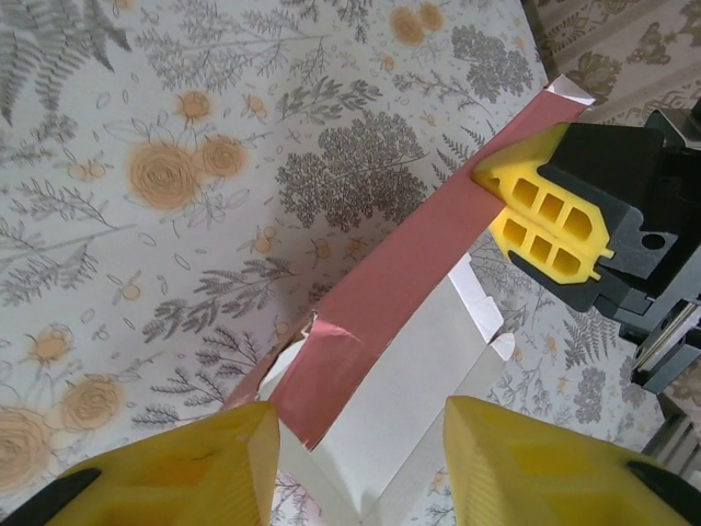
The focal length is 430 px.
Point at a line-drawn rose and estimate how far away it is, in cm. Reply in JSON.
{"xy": [25, 435], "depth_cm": 22.0}
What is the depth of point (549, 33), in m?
0.57
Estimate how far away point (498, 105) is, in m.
0.47
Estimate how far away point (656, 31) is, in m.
0.48
